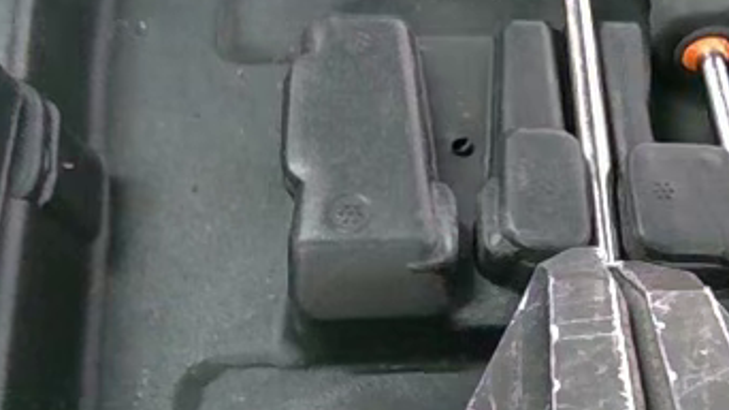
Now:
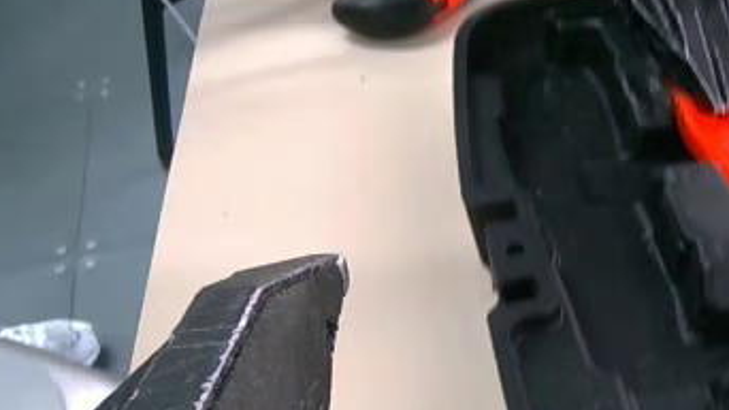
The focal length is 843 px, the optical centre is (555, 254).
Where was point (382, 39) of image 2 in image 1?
out of view
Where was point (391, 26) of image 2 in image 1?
out of view
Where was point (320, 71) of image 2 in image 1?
out of view
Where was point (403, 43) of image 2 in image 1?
out of view
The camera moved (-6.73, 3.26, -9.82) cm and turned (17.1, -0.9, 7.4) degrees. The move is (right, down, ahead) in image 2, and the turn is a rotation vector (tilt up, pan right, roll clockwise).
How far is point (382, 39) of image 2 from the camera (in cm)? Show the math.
Same point in image 1: out of view, so can't triangulate
Depth ≈ 31.8 cm
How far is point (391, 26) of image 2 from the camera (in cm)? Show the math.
Same point in image 1: out of view, so can't triangulate
Depth ≈ 31.2 cm
